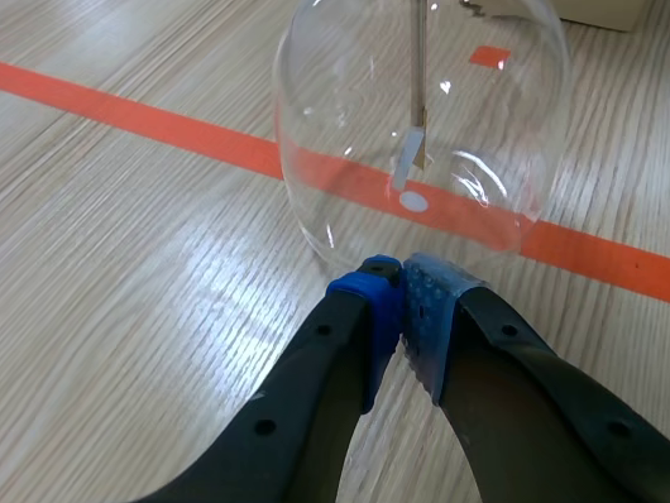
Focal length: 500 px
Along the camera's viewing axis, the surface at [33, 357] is 18.5 centimetres out.
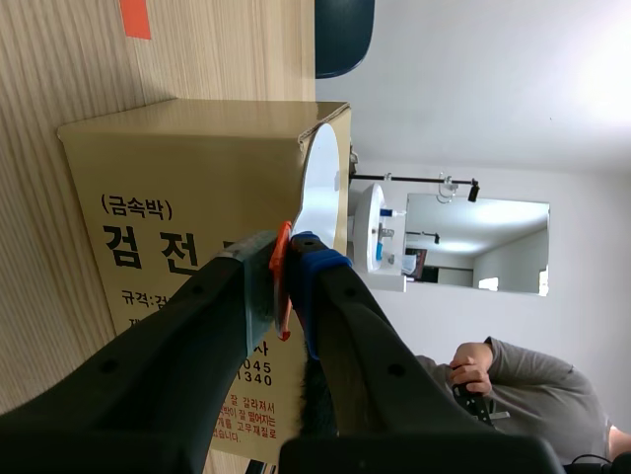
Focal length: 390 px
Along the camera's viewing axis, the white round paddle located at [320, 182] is 15.6 centimetres out.
